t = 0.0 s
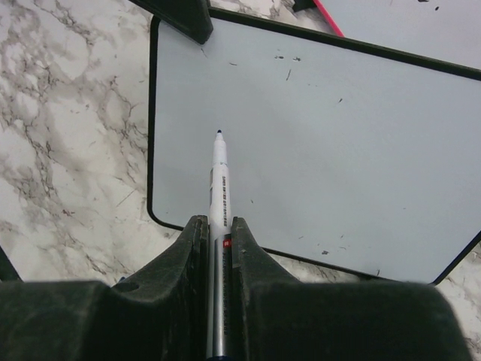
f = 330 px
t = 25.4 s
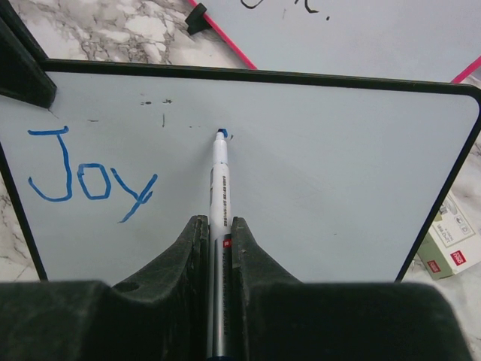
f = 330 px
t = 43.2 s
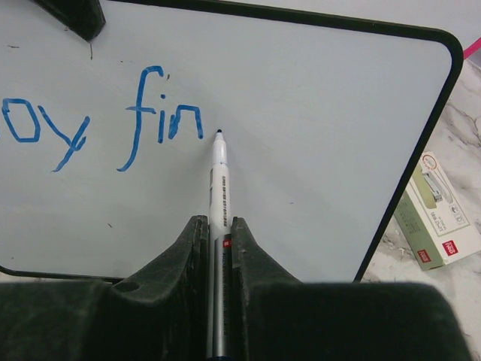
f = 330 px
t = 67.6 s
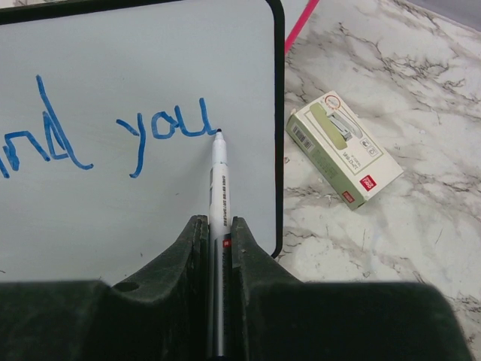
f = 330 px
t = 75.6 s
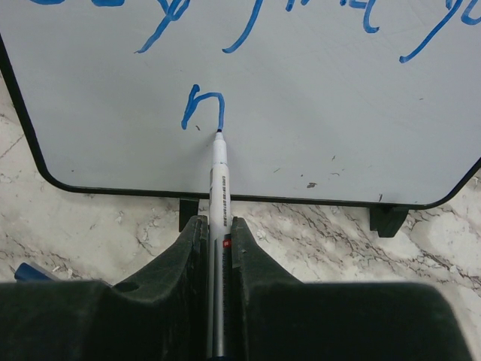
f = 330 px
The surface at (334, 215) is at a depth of 27.7 centimetres.
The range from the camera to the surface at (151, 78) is 17.0 centimetres.
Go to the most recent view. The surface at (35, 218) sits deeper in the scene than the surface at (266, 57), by 6.3 centimetres.
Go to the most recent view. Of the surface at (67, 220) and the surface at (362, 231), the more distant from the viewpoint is the surface at (362, 231).
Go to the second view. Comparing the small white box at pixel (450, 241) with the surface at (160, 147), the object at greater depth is the small white box at pixel (450, 241).
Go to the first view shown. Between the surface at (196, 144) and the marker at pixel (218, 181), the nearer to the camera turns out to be the marker at pixel (218, 181).
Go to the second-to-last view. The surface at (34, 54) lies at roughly 14.7 centimetres from the camera.
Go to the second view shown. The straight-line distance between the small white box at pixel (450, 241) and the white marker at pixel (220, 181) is 29.0 centimetres.
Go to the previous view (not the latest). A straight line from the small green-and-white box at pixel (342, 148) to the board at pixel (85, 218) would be 23.4 centimetres long.
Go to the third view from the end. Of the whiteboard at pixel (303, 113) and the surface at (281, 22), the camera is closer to the surface at (281, 22).
